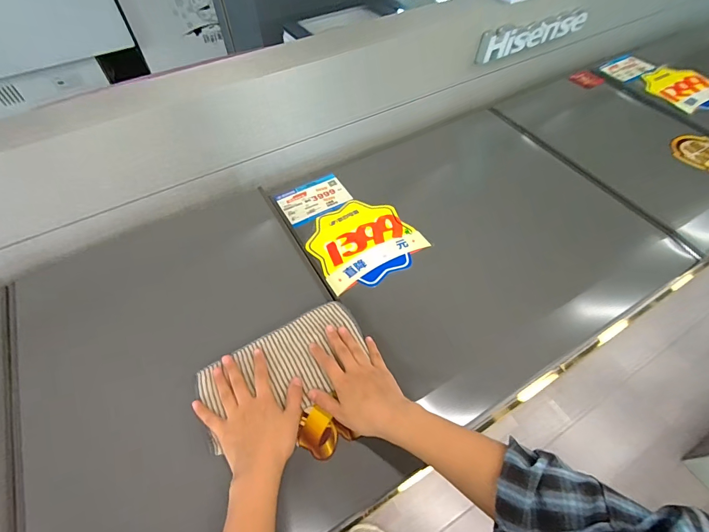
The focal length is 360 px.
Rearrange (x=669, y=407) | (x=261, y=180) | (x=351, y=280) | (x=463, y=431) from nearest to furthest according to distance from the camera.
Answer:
1. (x=463, y=431)
2. (x=351, y=280)
3. (x=261, y=180)
4. (x=669, y=407)

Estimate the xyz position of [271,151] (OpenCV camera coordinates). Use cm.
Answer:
(-17.9, -24.6, 77.4)

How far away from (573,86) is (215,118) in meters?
1.006

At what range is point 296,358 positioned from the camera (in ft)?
1.663

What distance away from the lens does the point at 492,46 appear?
2.837ft

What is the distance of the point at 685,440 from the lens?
4.255ft

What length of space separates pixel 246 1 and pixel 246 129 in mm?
858

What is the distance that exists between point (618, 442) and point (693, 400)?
1.175ft

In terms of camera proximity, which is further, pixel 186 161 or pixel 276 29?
pixel 276 29

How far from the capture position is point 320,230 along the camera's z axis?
690mm

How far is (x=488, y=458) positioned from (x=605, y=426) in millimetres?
1278

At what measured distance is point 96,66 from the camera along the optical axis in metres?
2.141

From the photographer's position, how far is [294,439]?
435 millimetres

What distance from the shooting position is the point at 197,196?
2.469 ft

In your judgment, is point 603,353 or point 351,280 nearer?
point 351,280

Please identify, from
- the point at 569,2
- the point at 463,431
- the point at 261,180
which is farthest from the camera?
the point at 569,2

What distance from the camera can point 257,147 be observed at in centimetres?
75.7

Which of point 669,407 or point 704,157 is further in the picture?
point 669,407

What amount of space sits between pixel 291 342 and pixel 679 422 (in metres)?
1.568

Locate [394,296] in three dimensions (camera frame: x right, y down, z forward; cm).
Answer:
(7.0, 5.3, 62.9)

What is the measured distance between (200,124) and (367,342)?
0.533m

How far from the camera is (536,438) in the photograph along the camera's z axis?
4.257 feet

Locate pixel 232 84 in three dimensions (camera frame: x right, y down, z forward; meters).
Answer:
(-0.235, -0.349, 0.691)
